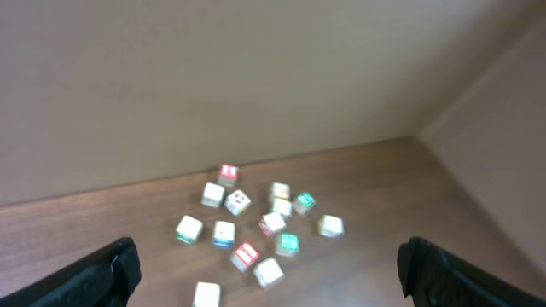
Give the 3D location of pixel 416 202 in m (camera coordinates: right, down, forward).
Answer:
(0.366, 0.124, 0.710)

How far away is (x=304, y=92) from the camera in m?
0.507

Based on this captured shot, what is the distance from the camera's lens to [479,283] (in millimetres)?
65

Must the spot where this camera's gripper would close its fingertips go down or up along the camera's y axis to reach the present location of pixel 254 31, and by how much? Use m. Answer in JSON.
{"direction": "up", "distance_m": 0.195}

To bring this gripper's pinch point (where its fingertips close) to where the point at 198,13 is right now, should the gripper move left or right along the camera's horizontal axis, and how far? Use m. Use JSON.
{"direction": "left", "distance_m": 0.086}

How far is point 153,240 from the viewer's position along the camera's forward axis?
0.449 m

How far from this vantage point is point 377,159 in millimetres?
777

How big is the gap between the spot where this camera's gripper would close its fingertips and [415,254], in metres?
0.048

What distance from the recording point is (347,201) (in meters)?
0.639

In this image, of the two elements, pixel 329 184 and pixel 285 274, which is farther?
pixel 329 184

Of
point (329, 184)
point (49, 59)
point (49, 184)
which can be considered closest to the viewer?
point (49, 59)

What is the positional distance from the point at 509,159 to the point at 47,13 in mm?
972

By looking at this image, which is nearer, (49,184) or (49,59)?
(49,59)

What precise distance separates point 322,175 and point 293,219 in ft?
0.507

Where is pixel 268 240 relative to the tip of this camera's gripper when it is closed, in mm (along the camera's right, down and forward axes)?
(-10, 127, 417)

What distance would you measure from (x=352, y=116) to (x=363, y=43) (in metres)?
0.214

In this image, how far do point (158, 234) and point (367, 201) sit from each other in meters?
0.459

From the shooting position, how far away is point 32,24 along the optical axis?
0.256 meters

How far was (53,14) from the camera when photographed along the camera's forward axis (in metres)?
0.256

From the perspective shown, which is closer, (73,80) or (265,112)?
(73,80)

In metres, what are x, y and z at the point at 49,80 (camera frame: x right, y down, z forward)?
(-0.247, -0.081, 0.301)

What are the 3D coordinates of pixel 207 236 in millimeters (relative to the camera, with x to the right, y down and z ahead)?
(-116, 143, 482)

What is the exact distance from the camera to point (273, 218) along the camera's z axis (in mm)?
510

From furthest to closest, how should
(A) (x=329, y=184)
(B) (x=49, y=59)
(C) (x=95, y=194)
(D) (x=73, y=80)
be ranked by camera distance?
1. (A) (x=329, y=184)
2. (C) (x=95, y=194)
3. (D) (x=73, y=80)
4. (B) (x=49, y=59)

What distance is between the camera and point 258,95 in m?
0.465

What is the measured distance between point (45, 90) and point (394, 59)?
22.07 inches

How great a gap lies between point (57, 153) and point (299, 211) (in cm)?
41.8
